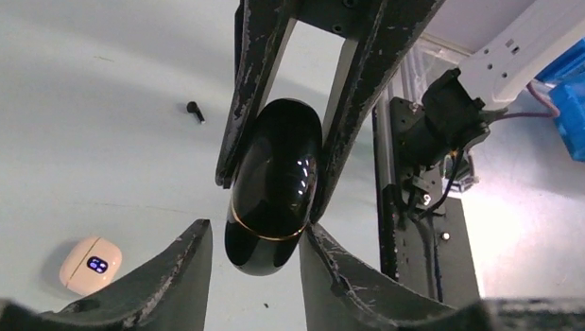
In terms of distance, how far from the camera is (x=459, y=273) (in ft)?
1.75

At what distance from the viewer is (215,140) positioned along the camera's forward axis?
0.50m

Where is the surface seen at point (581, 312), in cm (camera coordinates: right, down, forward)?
(2.4, 1.2, 3.6)

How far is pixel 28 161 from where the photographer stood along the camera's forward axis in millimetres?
400

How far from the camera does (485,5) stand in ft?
2.52

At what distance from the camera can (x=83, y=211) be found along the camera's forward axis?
0.40 meters

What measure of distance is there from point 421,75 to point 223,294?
53.2 cm

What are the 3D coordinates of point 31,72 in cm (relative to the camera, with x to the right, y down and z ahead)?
(-30.7, -11.0, 45.5)

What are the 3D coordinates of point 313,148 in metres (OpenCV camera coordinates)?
(0.006, -0.005, 0.119)

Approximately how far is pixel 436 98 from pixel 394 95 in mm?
155

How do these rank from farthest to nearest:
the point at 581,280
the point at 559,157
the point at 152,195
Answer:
1. the point at 559,157
2. the point at 581,280
3. the point at 152,195

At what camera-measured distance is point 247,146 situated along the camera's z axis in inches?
4.82

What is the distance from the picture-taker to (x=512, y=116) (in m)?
0.76

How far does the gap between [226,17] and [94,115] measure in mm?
276

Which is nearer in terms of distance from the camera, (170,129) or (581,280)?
(170,129)

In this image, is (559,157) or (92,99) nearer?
(92,99)

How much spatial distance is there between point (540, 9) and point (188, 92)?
0.40 metres

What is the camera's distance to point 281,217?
105 mm

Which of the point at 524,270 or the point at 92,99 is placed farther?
the point at 524,270

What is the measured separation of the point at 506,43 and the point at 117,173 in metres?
0.44

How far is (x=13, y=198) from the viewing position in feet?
1.23

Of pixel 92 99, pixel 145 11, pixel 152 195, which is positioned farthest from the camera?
pixel 145 11

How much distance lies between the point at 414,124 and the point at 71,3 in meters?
0.51
